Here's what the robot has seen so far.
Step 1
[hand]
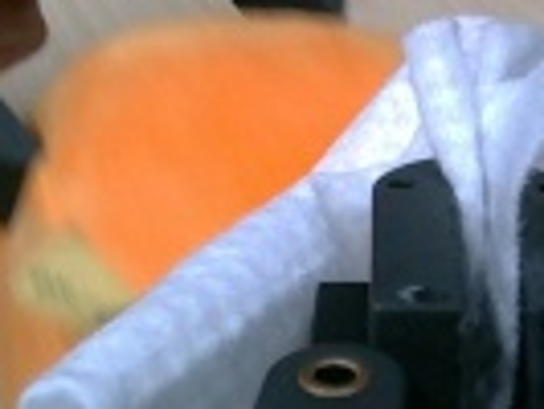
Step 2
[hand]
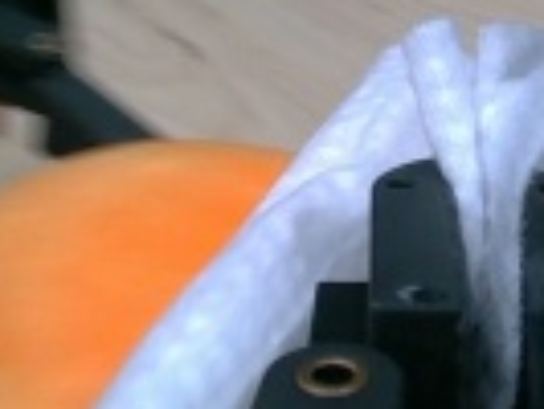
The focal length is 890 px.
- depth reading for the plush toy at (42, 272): 13 centimeters
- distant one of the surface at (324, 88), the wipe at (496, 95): The surface at (324, 88)
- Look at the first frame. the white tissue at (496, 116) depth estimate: 10 centimeters
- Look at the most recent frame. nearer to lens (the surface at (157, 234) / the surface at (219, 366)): The surface at (219, 366)
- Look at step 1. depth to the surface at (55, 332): 12 centimeters
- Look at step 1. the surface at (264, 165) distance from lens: 12 centimeters
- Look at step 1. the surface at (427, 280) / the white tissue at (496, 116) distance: 3 centimeters
